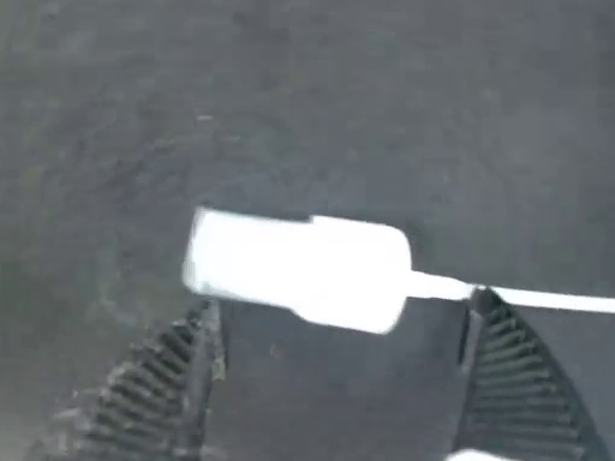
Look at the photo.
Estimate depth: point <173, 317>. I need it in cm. 13.6 cm
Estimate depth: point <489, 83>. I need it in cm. 11.3 cm
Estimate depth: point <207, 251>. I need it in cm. 12.7 cm
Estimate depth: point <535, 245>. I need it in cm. 13.3 cm
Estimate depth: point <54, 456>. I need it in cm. 8.1 cm
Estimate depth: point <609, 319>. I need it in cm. 14.5 cm
